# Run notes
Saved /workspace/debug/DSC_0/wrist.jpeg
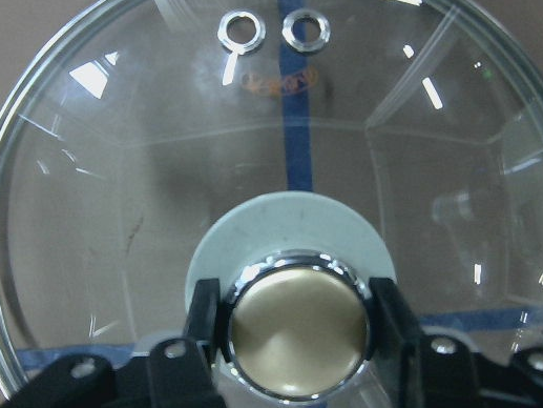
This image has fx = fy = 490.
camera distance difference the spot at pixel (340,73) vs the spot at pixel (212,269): 34mm.
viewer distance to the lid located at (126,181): 195mm.
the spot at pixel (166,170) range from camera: 194mm.
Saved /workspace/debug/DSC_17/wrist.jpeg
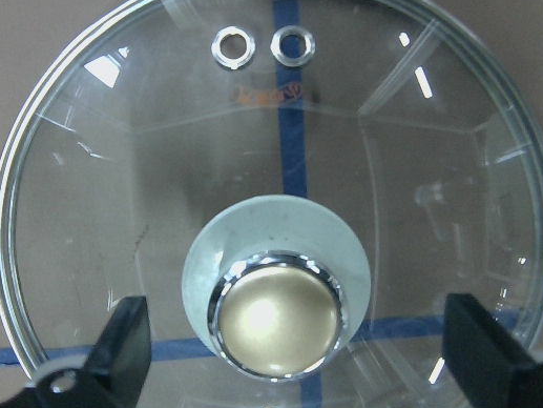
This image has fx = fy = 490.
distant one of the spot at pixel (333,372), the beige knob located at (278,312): The spot at pixel (333,372).
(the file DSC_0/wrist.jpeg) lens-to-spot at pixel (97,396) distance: 97mm.
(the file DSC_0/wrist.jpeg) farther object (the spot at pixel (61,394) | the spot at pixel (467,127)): The spot at pixel (467,127).
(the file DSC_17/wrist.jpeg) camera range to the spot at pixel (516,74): 201mm.
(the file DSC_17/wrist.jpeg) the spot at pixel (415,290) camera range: 221mm.
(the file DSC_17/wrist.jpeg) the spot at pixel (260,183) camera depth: 207mm.
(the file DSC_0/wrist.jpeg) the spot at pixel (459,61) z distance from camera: 185mm.
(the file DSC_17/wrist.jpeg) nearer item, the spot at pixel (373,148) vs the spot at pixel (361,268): The spot at pixel (361,268).
